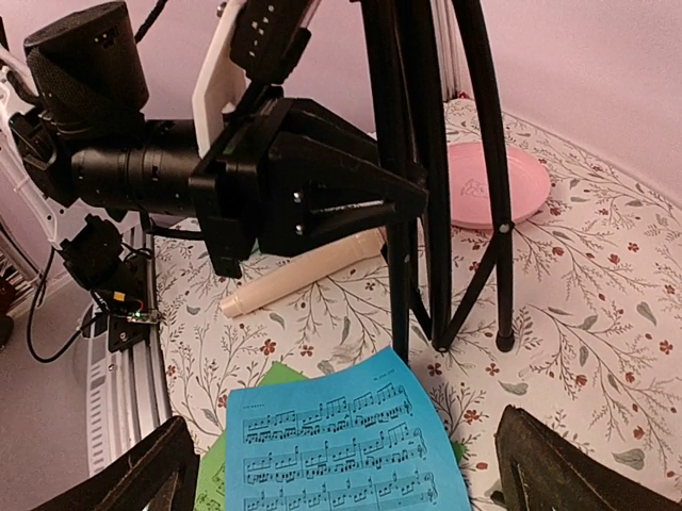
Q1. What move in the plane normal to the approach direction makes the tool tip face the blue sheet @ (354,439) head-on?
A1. 1.0cm to the right, 18.3cm down

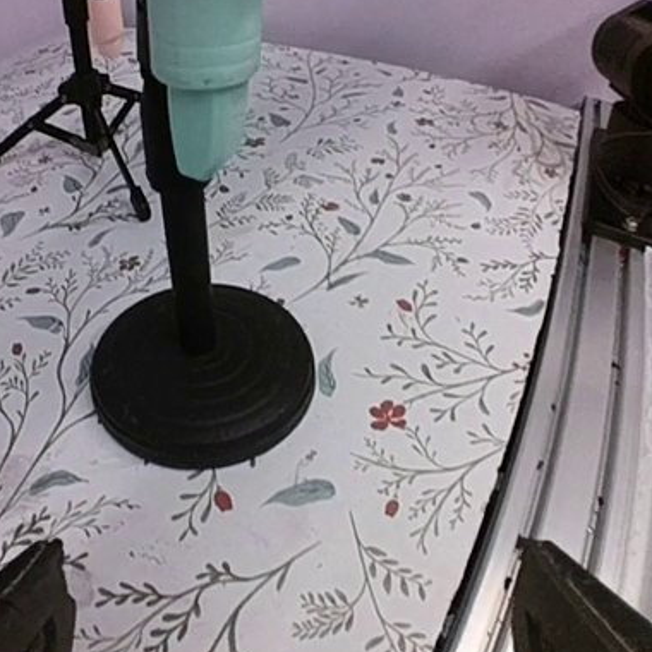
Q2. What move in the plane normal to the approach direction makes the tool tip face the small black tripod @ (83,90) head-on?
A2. 15.8cm to the left, 4.4cm up

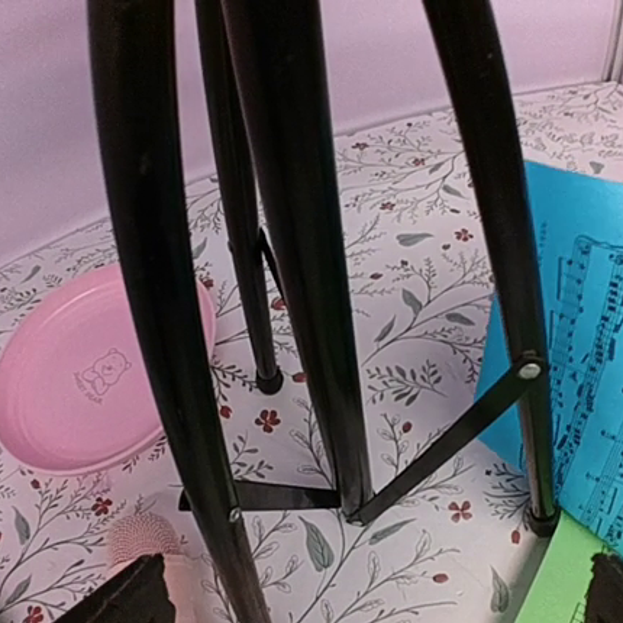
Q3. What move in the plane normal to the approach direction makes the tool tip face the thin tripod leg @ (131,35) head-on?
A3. 3.4cm to the left, 10.2cm up

